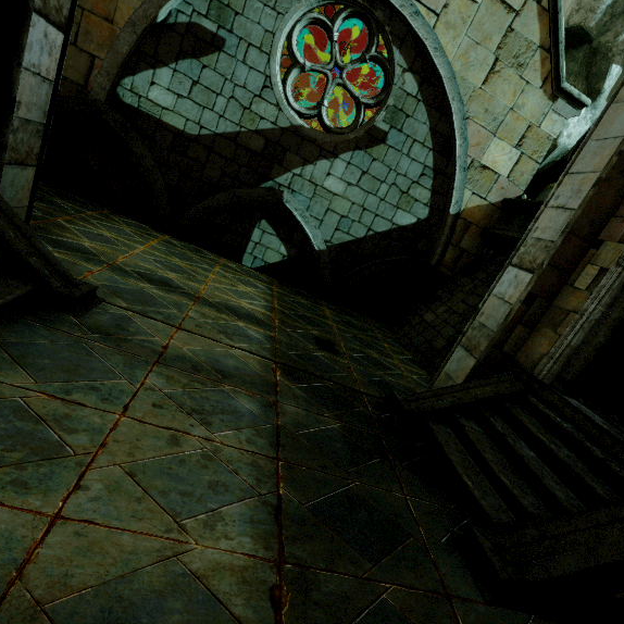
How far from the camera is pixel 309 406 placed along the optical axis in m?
4.34

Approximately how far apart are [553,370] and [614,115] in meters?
3.94

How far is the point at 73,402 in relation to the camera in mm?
2830

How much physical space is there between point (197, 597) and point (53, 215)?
690 cm

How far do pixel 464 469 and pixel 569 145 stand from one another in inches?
583

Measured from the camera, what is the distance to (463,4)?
303 inches

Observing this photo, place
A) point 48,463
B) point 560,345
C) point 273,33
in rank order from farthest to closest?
point 273,33 → point 560,345 → point 48,463

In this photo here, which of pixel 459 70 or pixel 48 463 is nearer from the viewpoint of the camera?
pixel 48 463

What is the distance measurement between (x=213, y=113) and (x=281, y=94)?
161 cm

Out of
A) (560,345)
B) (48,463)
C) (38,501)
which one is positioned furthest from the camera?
(560,345)

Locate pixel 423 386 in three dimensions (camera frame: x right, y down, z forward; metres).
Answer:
(2.19, 1.46, 6.82)

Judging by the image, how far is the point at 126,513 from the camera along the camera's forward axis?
223 centimetres

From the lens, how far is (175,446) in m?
2.88

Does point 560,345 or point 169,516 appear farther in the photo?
point 560,345

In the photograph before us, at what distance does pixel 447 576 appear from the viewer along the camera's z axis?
2.88m

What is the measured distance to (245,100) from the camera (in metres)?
7.96

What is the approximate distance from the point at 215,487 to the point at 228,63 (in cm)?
854

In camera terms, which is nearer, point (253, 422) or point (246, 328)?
point (253, 422)

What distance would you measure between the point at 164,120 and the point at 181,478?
8.08 meters

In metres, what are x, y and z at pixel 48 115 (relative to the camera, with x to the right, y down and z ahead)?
(-3.41, -2.54, 4.52)

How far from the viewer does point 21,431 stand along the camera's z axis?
242 cm

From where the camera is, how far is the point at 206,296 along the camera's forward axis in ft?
20.1

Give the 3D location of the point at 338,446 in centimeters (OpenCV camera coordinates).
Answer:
(30, 149, 385)
